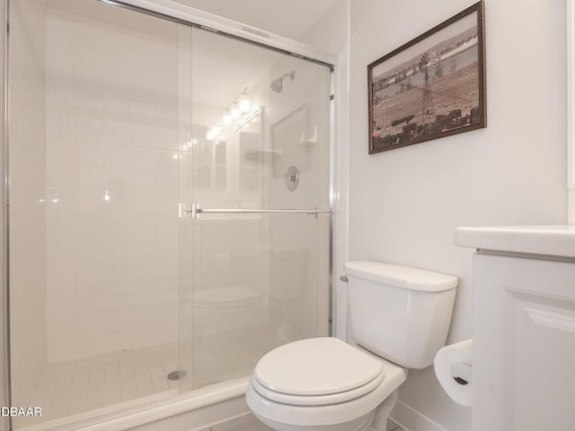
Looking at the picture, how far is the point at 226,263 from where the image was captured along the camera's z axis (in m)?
1.62

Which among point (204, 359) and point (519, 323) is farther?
point (204, 359)

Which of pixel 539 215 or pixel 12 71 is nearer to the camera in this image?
pixel 539 215

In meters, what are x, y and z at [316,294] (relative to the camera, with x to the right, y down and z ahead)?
(0.18, 0.48, 1.83)

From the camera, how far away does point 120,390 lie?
61.2 inches

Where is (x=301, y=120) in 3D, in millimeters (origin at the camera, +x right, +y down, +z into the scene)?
(85, -572, 1796)

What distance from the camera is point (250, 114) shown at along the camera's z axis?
1.70 metres

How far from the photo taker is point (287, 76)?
1747mm

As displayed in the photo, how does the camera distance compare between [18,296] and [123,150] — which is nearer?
[18,296]

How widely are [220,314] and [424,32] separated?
1623mm

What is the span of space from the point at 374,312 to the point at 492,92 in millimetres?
897

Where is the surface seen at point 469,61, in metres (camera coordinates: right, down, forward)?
(0.65, -0.55, 1.07)

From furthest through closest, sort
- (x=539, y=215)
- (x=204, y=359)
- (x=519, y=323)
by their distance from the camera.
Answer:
(x=204, y=359), (x=539, y=215), (x=519, y=323)

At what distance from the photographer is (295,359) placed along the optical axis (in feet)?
3.42

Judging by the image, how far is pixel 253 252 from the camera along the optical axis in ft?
5.57

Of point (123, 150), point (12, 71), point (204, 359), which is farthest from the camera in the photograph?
point (123, 150)

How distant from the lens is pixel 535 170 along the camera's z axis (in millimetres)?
930

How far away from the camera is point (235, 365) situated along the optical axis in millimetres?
1572

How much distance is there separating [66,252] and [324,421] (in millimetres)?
1847

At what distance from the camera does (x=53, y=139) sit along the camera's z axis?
1.81 metres

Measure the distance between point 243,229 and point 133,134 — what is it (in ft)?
3.60

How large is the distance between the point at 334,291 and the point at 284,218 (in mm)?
542

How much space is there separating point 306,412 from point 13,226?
131 centimetres
